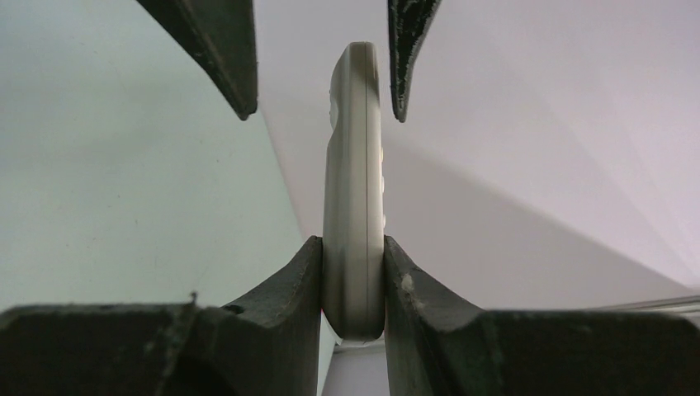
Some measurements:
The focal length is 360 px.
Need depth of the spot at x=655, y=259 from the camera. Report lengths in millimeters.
It's about 774 millimeters away.
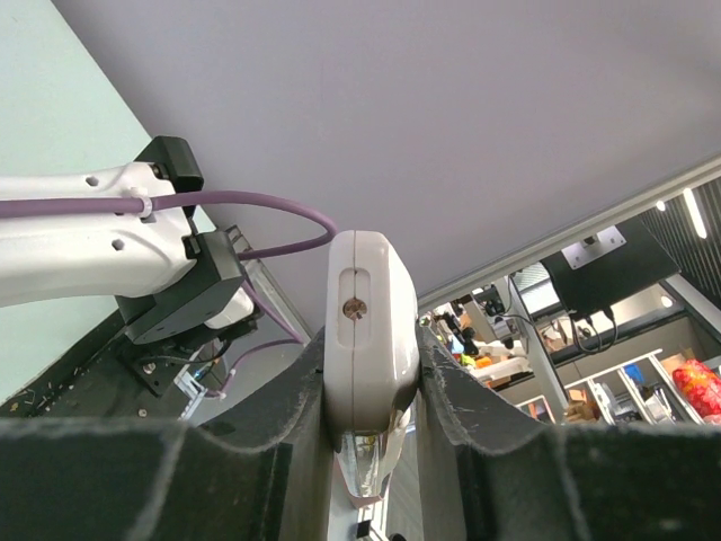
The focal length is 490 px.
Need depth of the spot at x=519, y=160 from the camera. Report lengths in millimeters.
It's about 808 millimeters away.
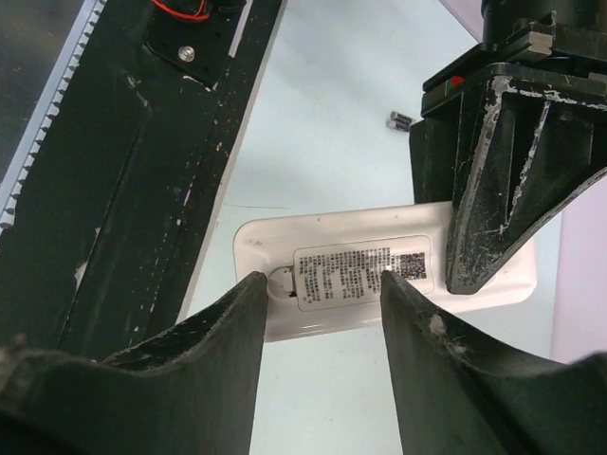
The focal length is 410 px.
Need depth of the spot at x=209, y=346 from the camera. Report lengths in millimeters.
It's about 78 millimeters away.
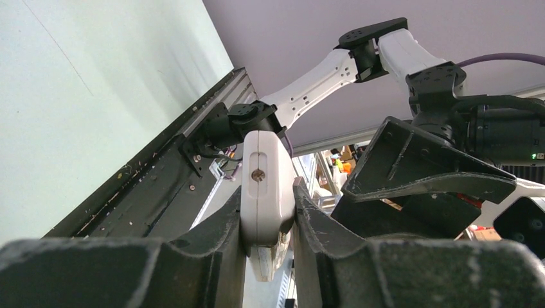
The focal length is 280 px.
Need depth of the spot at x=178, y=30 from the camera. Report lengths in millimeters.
It's about 551 millimeters away.
